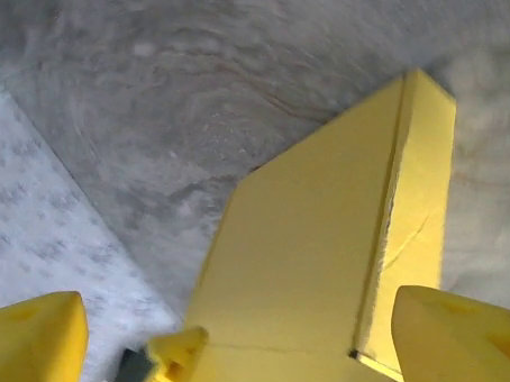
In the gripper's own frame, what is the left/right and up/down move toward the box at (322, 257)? Right 0.039 meters, then down 0.061 meters.
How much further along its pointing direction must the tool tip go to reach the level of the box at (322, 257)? 0.090 meters.
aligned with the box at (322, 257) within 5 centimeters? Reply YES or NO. NO.
